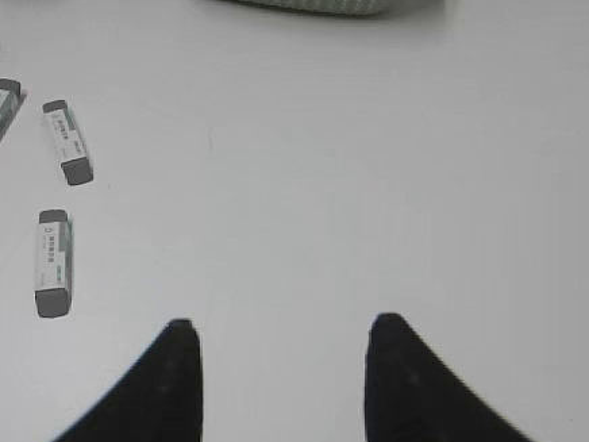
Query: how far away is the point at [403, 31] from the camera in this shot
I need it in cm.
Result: roughly 49.0 cm
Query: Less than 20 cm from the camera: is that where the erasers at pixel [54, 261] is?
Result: no
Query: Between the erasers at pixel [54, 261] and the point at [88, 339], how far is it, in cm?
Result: roughly 4.7 cm
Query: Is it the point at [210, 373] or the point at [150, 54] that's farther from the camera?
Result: the point at [150, 54]
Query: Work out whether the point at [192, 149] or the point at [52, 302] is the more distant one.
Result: the point at [192, 149]
